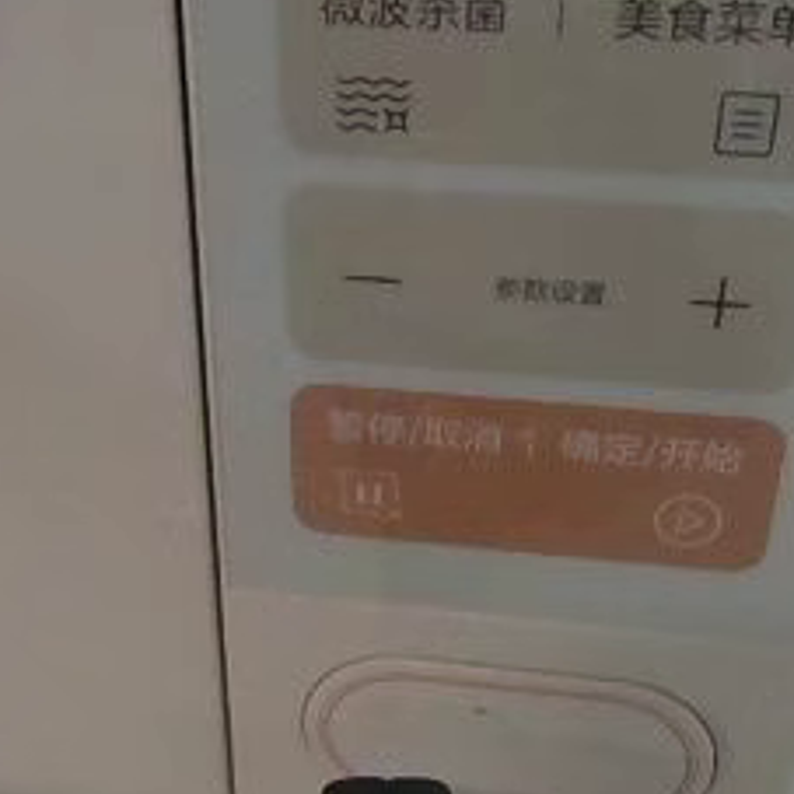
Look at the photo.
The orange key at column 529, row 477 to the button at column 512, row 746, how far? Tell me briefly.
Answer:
Looks like 1.9 in.
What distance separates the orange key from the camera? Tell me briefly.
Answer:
About 6.7 in.
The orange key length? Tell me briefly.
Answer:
Looks like 2.3 in.
